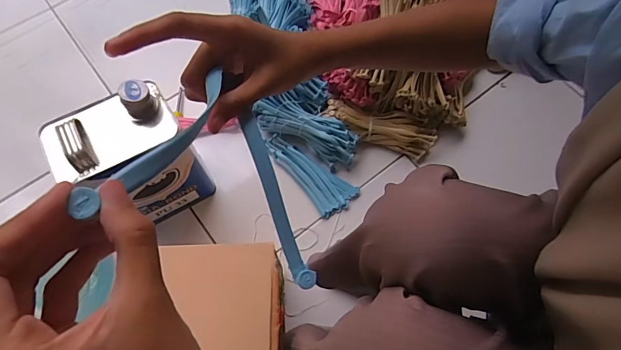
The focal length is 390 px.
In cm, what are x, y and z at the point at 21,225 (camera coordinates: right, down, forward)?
(-10.2, 1.8, 13.6)

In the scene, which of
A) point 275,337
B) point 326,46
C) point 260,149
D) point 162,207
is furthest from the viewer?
point 162,207

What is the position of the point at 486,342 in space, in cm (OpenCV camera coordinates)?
(13.4, 12.8, 29.5)

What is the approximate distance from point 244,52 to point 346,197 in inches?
19.38

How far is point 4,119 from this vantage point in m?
0.943

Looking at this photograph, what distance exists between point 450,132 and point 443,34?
1.495 feet

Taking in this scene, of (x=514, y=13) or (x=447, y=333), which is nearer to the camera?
(x=447, y=333)

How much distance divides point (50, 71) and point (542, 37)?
1.068 metres

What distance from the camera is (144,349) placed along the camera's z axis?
0.142 metres

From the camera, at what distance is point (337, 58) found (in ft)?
1.012

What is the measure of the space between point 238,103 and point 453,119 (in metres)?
0.586

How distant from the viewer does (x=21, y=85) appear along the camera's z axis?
3.095 ft

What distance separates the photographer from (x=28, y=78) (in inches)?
37.26

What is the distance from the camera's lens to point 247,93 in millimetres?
256

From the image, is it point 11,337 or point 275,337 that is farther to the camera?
point 275,337

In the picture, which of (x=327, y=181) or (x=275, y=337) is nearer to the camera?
(x=275, y=337)

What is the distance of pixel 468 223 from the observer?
0.998 ft

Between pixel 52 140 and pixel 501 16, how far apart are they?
1.741 ft

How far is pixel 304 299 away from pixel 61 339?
0.563 m

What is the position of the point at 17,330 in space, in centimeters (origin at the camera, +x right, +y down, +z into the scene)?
(-9.4, 5.0, 12.4)

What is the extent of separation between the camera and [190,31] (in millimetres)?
237

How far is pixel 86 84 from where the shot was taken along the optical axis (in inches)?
40.19

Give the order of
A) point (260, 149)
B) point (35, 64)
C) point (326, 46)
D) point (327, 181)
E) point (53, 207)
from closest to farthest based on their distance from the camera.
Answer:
point (53, 207) → point (260, 149) → point (326, 46) → point (327, 181) → point (35, 64)
